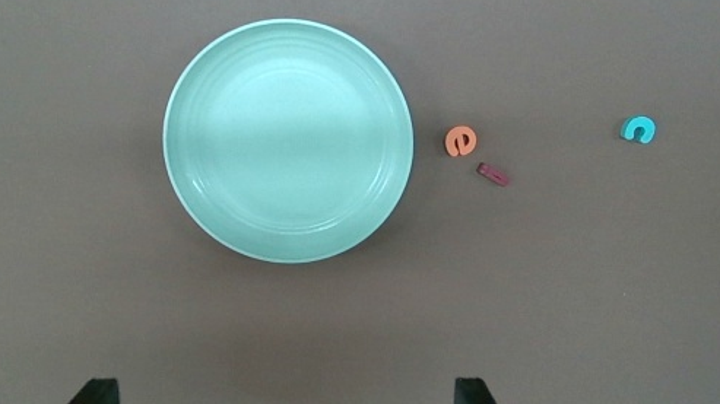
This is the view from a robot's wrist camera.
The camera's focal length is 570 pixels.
(1) Before I do anything, I need to know how wide the green plate is. (in centimetres) Number only.
Solution: 19.6
(2) From this vantage point, how far off is the green plate? (in centimetres) Number only.
Solution: 46.7
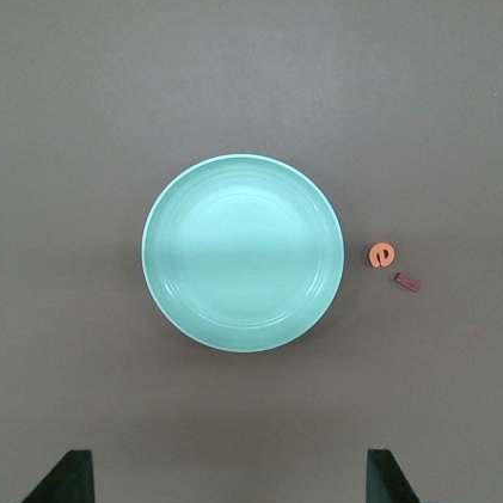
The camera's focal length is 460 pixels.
(3) From this vantage point, how far off is the green plate? (in centimetres) Number only.
Solution: 47.3
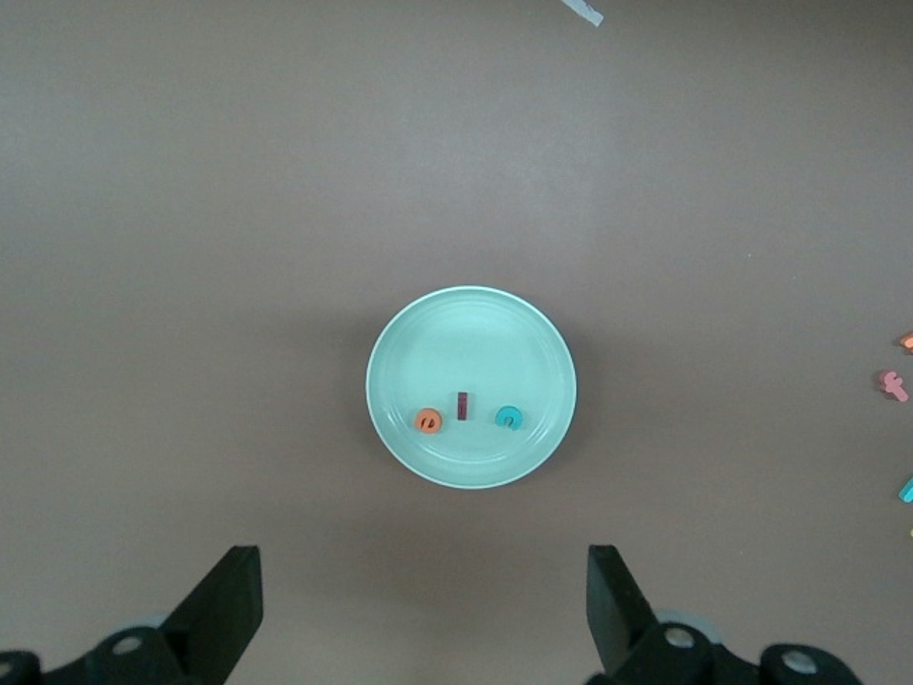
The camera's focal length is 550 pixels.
(4) From this vantage point, how far off is the green plate? (in centimetres) Number only.
Solution: 53.2
